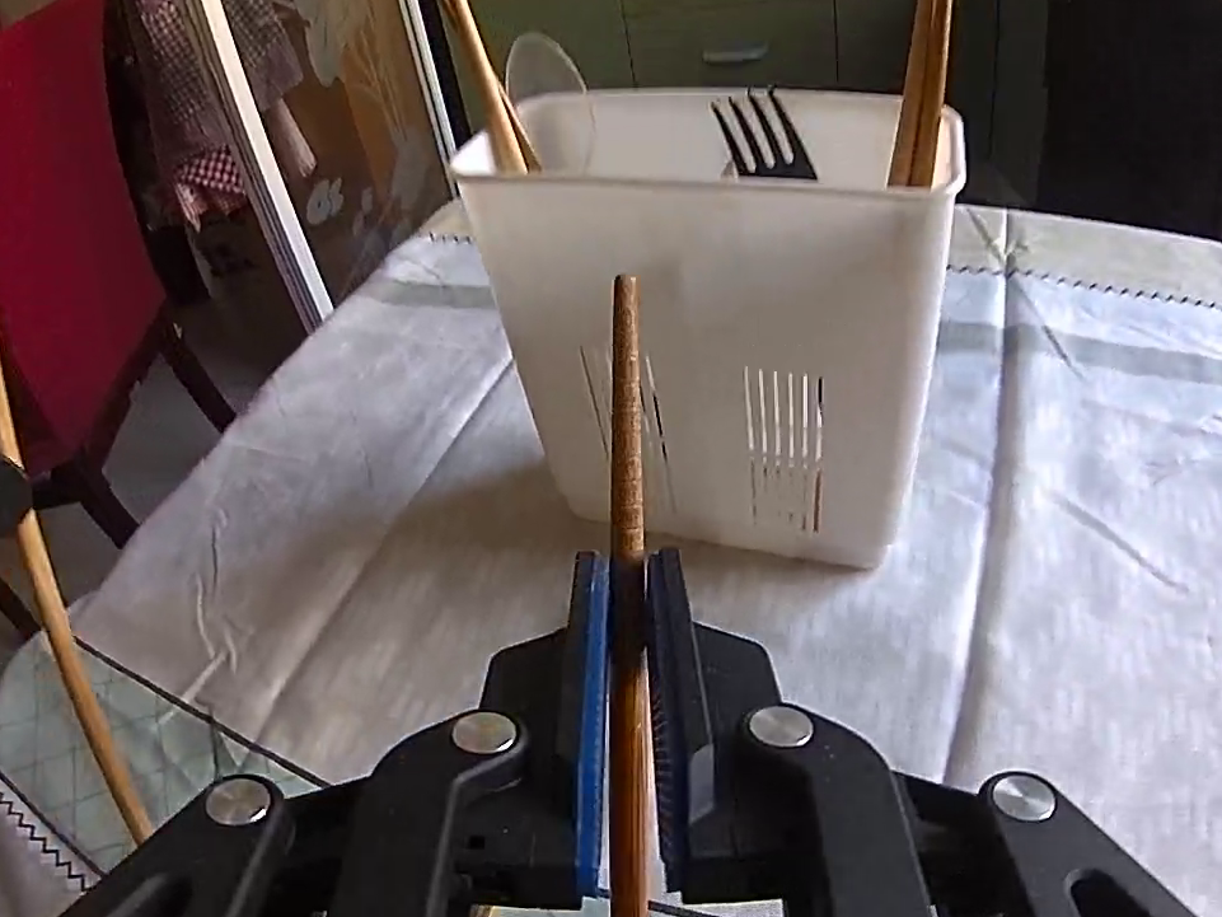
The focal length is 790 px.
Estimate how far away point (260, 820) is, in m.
0.07
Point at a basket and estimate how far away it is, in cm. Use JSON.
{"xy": [786, 295], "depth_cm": 20.7}
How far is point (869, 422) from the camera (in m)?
0.23
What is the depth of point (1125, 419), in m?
0.31
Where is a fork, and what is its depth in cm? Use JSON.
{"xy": [764, 151], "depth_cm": 24.2}
